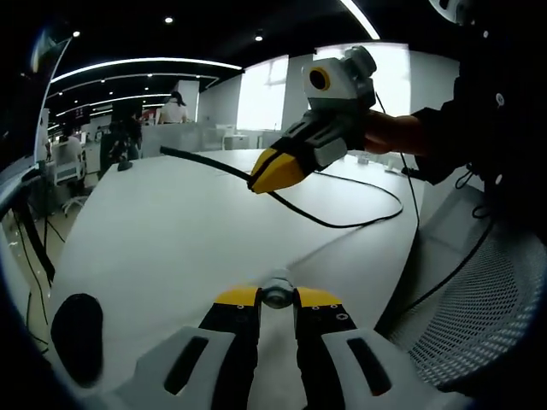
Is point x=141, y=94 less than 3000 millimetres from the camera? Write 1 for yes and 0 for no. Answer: 0
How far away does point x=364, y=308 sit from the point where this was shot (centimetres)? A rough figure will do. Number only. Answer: 16
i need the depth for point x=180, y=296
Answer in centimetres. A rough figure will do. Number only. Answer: 15
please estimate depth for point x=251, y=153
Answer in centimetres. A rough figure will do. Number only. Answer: 114
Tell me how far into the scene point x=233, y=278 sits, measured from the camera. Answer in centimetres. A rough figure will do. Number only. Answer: 19
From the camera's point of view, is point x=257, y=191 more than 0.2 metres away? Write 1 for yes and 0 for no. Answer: 0
